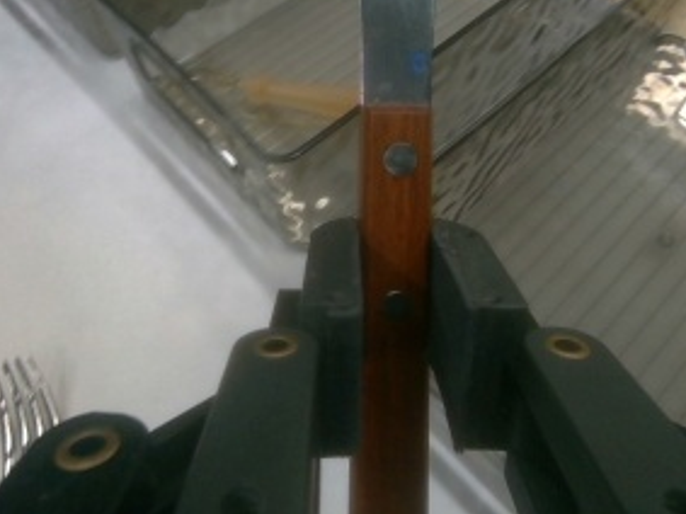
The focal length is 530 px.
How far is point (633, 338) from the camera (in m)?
0.224
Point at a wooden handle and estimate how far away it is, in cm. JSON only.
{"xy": [391, 461], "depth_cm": 8.6}
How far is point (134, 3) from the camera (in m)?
0.268
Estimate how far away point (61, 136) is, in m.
0.294
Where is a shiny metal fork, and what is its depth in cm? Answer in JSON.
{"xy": [23, 401], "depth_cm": 22.3}
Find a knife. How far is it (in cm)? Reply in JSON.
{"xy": [406, 224], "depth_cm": 8.4}
